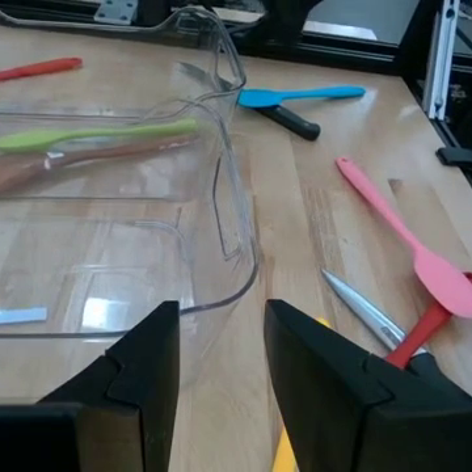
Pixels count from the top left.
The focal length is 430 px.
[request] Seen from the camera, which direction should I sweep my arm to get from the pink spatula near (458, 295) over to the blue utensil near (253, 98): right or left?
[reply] Left.
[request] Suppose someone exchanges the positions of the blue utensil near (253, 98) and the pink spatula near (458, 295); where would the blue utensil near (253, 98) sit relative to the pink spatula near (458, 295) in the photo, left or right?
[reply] Right.
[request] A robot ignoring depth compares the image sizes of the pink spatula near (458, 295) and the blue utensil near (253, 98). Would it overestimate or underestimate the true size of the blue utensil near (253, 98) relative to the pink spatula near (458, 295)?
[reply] Underestimate.
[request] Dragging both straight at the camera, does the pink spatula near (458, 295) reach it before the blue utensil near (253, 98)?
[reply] Yes.
